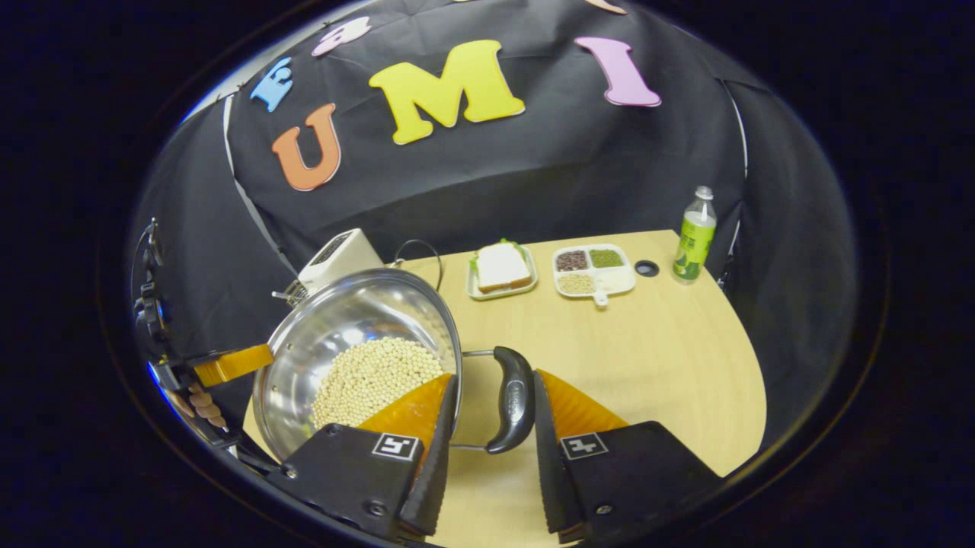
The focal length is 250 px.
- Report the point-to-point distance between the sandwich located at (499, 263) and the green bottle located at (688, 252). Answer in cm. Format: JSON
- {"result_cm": 39.2}
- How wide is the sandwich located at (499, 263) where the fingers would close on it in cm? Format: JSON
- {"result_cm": 10.9}
